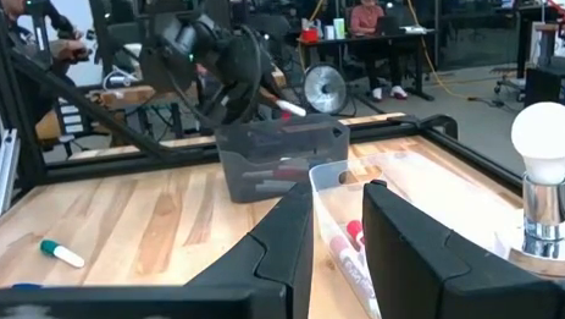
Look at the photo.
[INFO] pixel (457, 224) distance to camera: 46.4 centimetres.
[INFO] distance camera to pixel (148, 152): 75.4 centimetres.
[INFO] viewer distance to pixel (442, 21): 411.4 centimetres.
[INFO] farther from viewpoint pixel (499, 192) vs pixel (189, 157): Pixel (189, 157).
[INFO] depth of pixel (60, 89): 67.6 centimetres.
